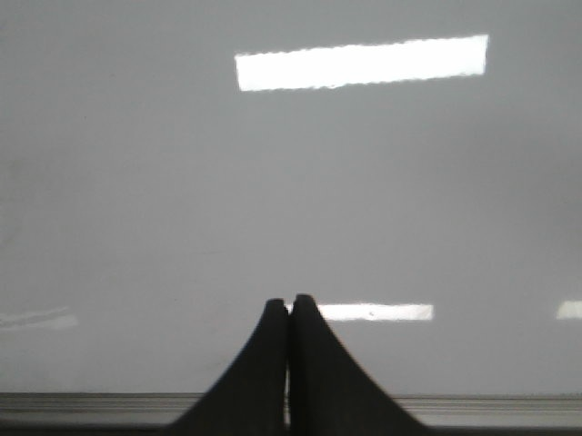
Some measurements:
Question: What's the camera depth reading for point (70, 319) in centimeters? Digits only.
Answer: 30.1

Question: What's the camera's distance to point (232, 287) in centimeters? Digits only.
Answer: 29.4

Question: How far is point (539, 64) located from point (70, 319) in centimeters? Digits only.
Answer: 35.2

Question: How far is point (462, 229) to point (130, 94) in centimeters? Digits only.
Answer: 24.8

